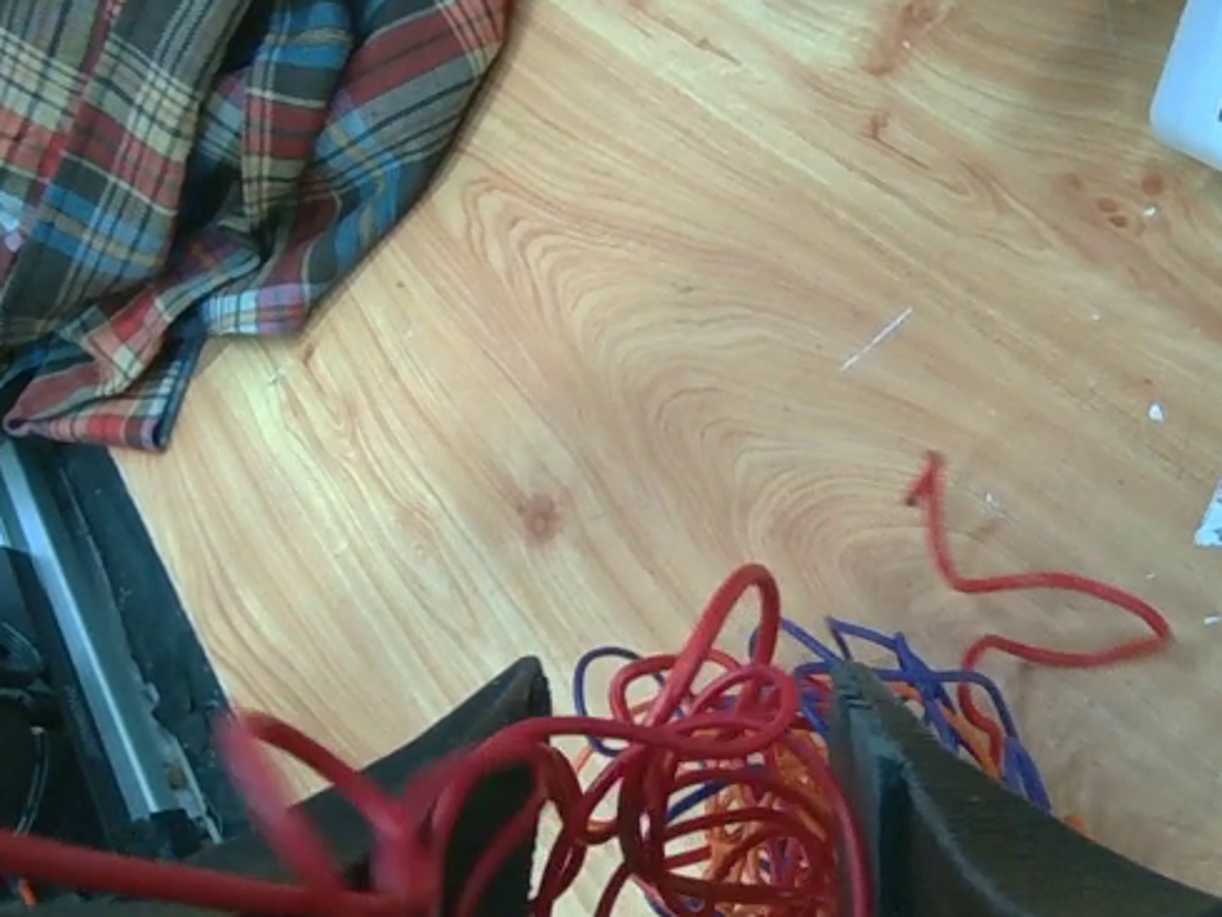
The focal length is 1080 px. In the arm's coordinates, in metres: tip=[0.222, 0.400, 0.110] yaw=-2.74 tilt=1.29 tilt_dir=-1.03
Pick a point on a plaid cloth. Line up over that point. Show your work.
Plaid cloth: pixel (116, 143)
Where the gripper would land: (904, 800)
Error right in the picture ≈ -0.230 m
Error up in the picture ≈ 0.215 m
Picture right, in the arm's axes = (cos(yaw), sin(yaw)) = (cos(-2.74), sin(-2.74)) = (-0.920, -0.391)
Picture up, in the arm's axes = (-sin(yaw), cos(yaw)) = (0.391, -0.920)
Move = error right * picture right + error up * picture up = -0.230 * (-0.920, -0.391) + 0.215 * (0.391, -0.920) = (0.296, -0.108) m
New position = tip + move = (0.222, 0.400) + (0.296, -0.108) = (0.518, 0.292) m
Distance to move = sqrt(0.296^2 + (-0.108)^2) = 0.315 m
Already lined up (within 0.02 m)? 0.315 >= 0.02, so no
